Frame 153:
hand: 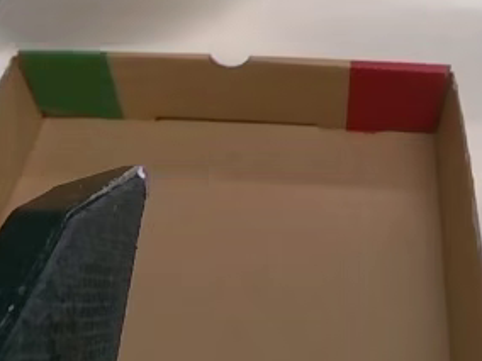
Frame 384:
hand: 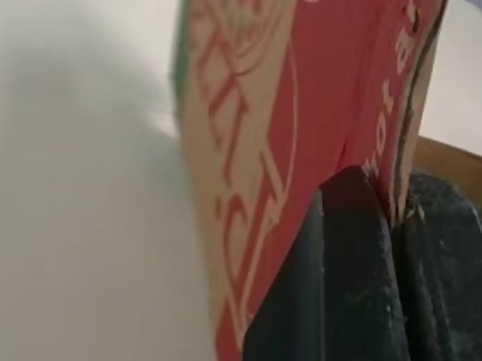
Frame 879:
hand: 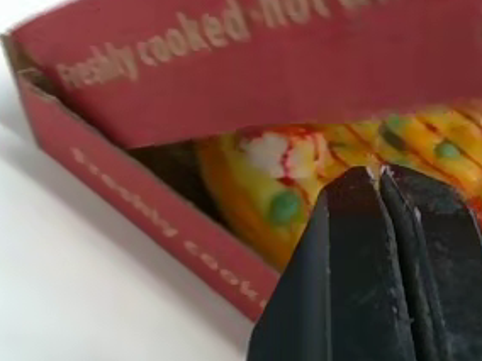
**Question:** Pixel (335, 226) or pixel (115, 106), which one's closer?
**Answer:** pixel (335, 226)

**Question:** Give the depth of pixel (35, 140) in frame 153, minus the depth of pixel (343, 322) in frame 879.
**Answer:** 29 centimeters

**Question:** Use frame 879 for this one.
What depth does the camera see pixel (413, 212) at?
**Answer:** 7 centimeters

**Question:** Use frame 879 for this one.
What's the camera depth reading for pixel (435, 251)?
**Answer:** 7 centimeters

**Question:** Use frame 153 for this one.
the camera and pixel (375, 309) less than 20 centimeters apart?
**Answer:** no

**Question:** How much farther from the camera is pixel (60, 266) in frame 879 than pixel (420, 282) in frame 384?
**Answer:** 16 centimeters

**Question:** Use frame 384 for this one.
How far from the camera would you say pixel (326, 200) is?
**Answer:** 8 centimeters

